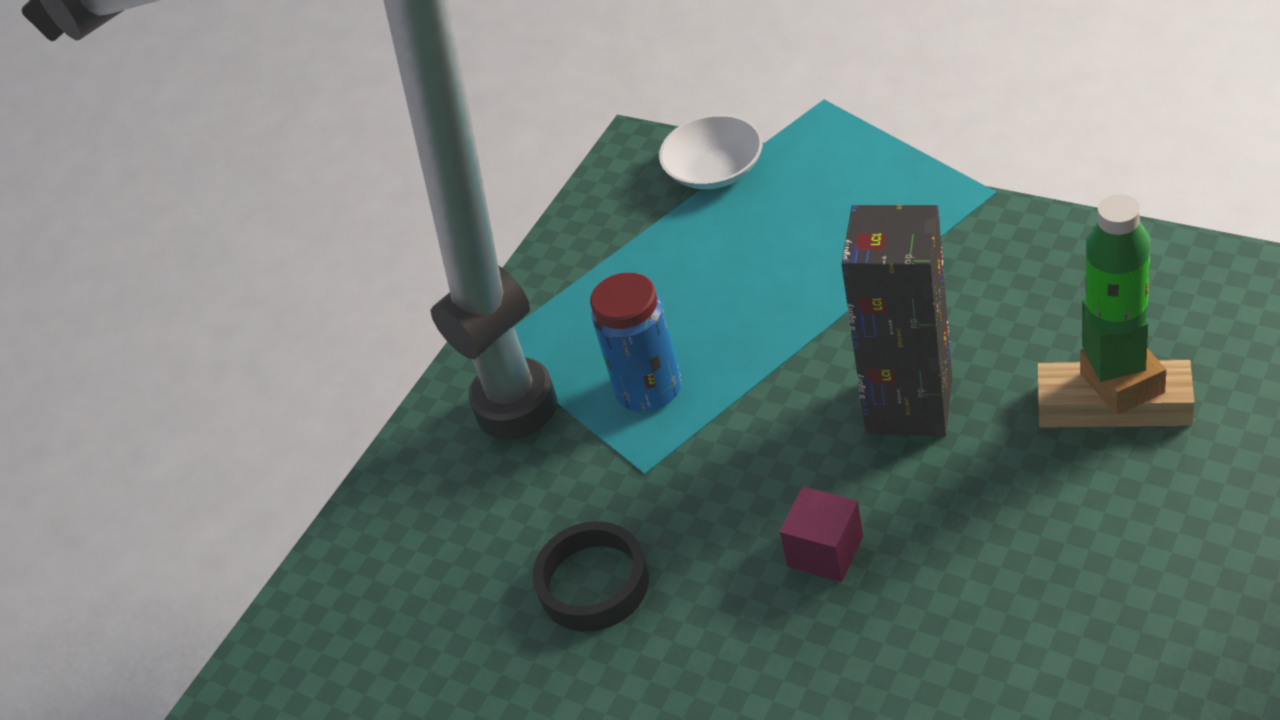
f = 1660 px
The box @ 898,318 is how far from the camera?
1.31 m
The bottle @ 1117,267 is how far from the camera?
1.25 m
Pixel 134,264 is how far from the camera?
2.77 m
The block @ 822,534 is how far from the camera?
1.31 m
Pixel 626,325 is how far from the camera?
1.41 m
Pixel 928,5 is how far from the camera?
2.83 m
How far away from the viewer does pixel 1010,461 sit?
1.38 m
Would you say pixel 134,97 or pixel 447,719 is farther from the camera?
Pixel 134,97
